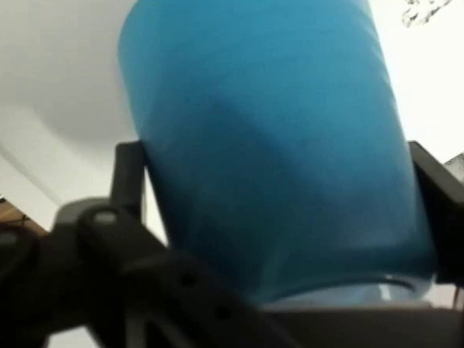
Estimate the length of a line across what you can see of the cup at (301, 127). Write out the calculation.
True size ≈ 6.4 cm
Edge pixels: (149, 170), (395, 101)
Size in the image = √((395 − 149)² + (170 − 101)²) = 255 px
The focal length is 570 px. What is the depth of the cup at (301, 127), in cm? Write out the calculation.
Distance from the camera = focal length × true size ÷ size in the image = 570 × 6.4 ÷ 255 = 14.3 cm
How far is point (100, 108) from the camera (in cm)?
22.3
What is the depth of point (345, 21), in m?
0.145
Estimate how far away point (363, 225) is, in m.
0.121
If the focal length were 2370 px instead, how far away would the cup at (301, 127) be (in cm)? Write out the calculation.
Distance from the camera = focal length × true size ÷ size in the image = 2370 × 6.4 ÷ 255 = 59.5 cm
